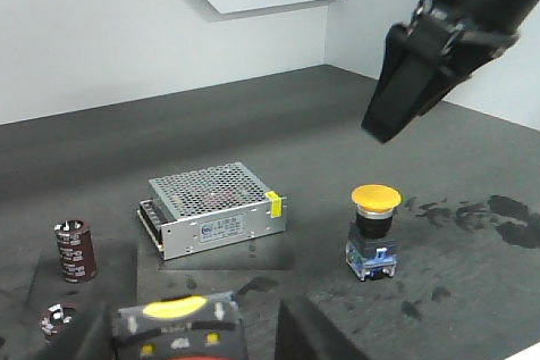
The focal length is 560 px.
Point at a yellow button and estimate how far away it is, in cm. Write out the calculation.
Location: (376, 198)
Edges: (352, 198), (402, 198)
Span in the image = 402 - 352 = 50 px
Actual span: about 4.0 cm
Depth = focal length * actual span / span in the image = 560 * 4.0 / 50 = 44.8 cm
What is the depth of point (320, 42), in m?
1.116
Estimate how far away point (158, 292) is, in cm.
49.0
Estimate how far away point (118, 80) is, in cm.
96.8
